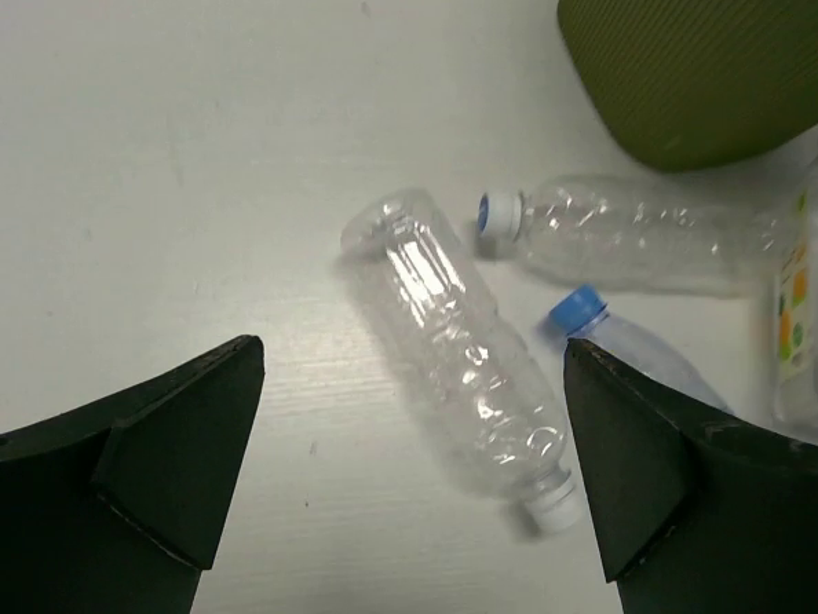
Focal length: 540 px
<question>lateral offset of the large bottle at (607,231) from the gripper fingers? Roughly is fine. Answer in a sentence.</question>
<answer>My estimate is 13 centimetres right.</answer>
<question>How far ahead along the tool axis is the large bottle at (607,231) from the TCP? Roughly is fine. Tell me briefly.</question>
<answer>Roughly 19 centimetres ahead of the tips.</answer>
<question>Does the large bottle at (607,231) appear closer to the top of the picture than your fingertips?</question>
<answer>Yes.</answer>
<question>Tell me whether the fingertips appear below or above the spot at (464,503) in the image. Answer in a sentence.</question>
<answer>The fingertips appear above the spot at (464,503) in the image.</answer>
